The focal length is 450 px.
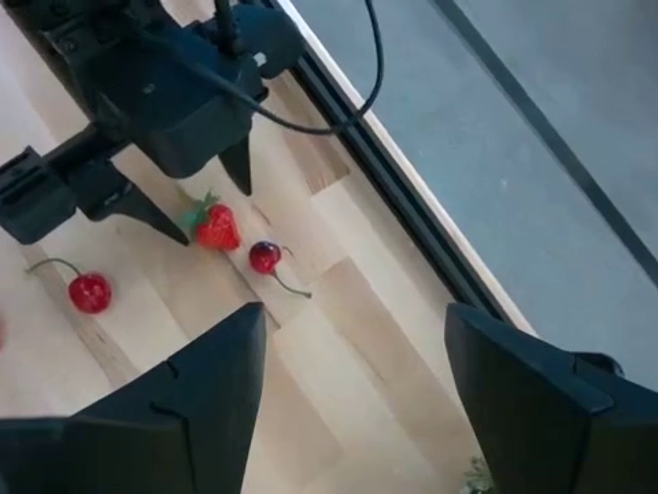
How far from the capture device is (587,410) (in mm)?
61

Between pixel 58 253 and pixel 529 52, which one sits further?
pixel 529 52

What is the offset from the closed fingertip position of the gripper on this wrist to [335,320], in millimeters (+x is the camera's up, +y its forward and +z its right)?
(-36, 223, -5)

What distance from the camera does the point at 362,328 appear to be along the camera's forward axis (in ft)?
1.104

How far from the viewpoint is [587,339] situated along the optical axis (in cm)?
146.4

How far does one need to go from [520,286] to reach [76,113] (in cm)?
139.3

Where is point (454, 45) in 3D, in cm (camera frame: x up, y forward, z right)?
(73.1, 162.6, 45.6)

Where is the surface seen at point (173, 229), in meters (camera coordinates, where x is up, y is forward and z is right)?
(0.011, 0.280, -0.098)

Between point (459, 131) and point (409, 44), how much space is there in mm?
358

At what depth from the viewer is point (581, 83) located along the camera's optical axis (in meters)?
1.748

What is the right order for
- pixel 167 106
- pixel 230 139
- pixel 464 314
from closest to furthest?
pixel 464 314 < pixel 167 106 < pixel 230 139

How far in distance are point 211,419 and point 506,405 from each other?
0.170 feet

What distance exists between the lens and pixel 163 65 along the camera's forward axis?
0.612 feet

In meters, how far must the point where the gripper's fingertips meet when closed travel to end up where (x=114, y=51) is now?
0.166

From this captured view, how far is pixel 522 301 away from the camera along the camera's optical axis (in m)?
1.429

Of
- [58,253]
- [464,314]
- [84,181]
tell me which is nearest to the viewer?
[464,314]

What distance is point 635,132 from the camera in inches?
69.21

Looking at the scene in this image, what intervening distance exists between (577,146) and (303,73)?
63.96 inches

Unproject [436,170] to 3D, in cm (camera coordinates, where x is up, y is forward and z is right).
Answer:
(24.9, 146.6, 35.1)

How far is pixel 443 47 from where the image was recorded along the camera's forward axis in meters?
1.610

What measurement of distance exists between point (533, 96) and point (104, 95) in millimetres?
1784

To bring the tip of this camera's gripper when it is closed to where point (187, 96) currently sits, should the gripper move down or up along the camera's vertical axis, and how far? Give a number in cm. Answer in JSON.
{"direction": "up", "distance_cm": 7.9}

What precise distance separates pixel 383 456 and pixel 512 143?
1.496 m

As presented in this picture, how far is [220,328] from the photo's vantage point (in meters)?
0.088

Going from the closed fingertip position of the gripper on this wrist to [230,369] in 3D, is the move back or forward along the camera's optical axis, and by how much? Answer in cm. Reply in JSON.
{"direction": "back", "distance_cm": 3.6}

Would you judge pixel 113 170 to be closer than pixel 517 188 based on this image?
Yes

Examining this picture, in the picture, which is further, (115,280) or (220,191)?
(220,191)
